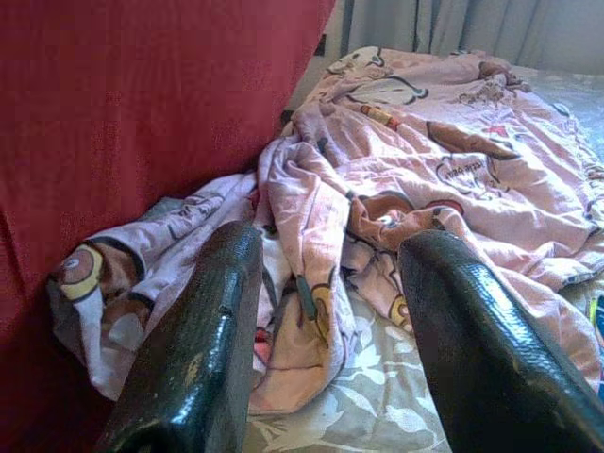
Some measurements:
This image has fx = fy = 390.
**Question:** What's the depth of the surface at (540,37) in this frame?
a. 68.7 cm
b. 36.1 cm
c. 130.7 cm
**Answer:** c

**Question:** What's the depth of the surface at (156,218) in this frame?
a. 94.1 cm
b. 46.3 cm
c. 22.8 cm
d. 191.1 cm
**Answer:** b

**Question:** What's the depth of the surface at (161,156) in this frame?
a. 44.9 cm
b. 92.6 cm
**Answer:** a

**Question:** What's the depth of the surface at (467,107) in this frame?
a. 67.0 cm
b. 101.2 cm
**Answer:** b

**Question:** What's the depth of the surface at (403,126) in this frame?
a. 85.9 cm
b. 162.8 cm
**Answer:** a

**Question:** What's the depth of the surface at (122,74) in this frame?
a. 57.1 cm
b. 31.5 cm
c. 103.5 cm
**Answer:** b

